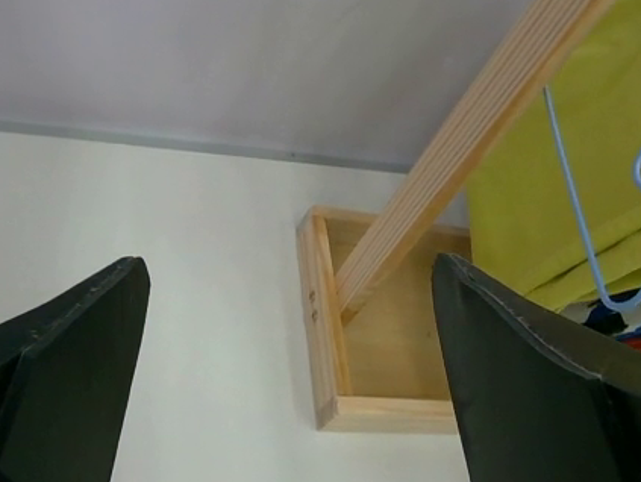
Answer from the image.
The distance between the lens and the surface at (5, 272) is 54 cm.
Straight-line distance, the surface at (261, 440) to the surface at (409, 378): 18 cm.
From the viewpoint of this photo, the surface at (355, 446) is 58 cm away.
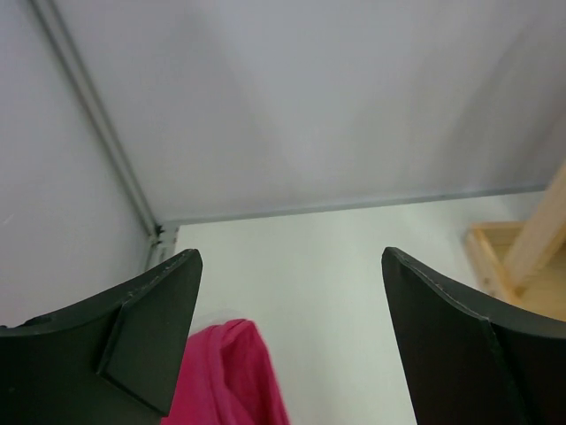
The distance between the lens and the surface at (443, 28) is 51 cm.
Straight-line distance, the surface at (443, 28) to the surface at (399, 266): 52 cm.
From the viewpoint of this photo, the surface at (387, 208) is 70 cm away.
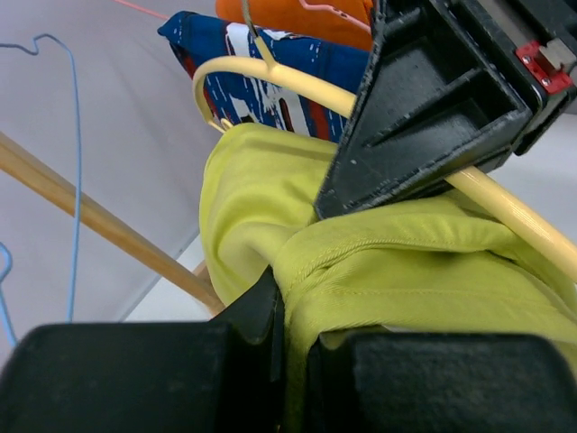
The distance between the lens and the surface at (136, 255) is 37 cm.
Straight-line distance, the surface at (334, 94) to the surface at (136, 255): 30 cm.
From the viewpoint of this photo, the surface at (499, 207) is 13 cm away.
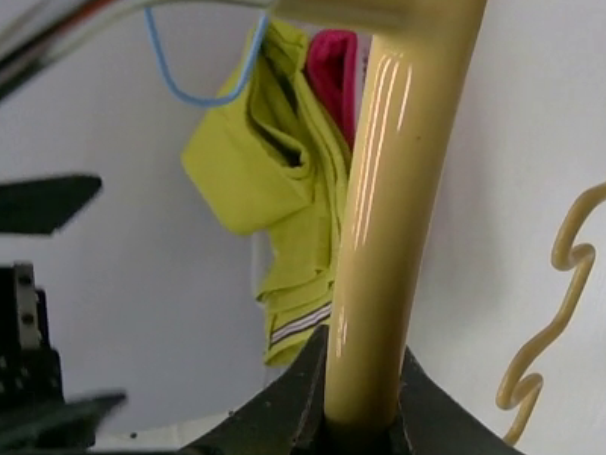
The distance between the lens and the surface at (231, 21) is 83 cm.
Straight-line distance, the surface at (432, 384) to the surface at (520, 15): 55 cm.
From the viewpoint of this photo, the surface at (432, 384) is 10 cm away.
